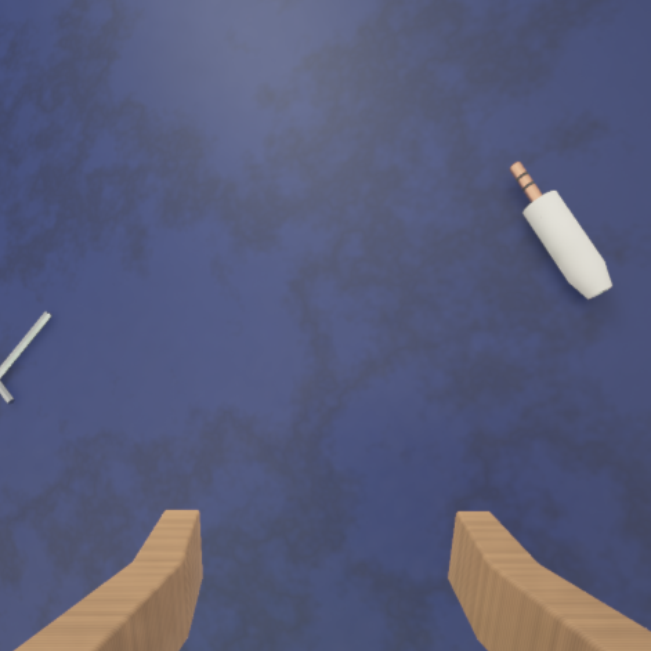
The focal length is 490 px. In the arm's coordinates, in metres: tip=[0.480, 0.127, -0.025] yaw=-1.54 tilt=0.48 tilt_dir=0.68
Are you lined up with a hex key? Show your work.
Hex key: at (15, 355)
Spot straight below the gripper: (360, 509)
Gap right in the image ≈ -0.140 m
Gap up in the image ≈ 0.054 m
Image right, in the arm's axes = (cos(yaw), sin(yaw)) = (cos(-1.54), sin(-1.54)) = (0.031, -1.000)
Image up, in the arm's axes = (-sin(yaw), cos(yaw)) = (1.000, 0.031)
Move = gap right · image right + gap up · image up = -0.140 · (0.031, -1.000) + 0.054 · (1.000, 0.031) = (0.050, 0.142) m
New position = tip + move = (0.480, 0.127) + (0.050, 0.142) = (0.530, 0.269) m
Length of the move = √(0.050² + 0.142²) = 0.151 m
Lined up (within 0.02 m)? 0.151 ≥ 0.02, so no
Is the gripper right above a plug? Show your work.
Plug: at (563, 237)
Spot straight below the gripper: (360, 509)
Gap right in the image ≈ 0.058 m
Gap up in the image ≈ 0.079 m
Image right, in the arm's axes = (cos(yaw), sin(yaw)) = (cos(-1.54), sin(-1.54)) = (0.031, -1.000)
Image up, in the arm's axes = (-sin(yaw), cos(yaw)) = (1.000, 0.031)
Move = gap right · image right + gap up · image up = 0.058 · (0.031, -1.000) + 0.079 · (1.000, 0.031) = (0.081, -0.056) m
New position = tip + move = (0.480, 0.127) + (0.081, -0.056) = (0.561, 0.071) m
Length of the move = √(0.081² + (-0.056)²) = 0.098 m
Lined up (within 0.02 m)? 0.098 ≥ 0.02, so no
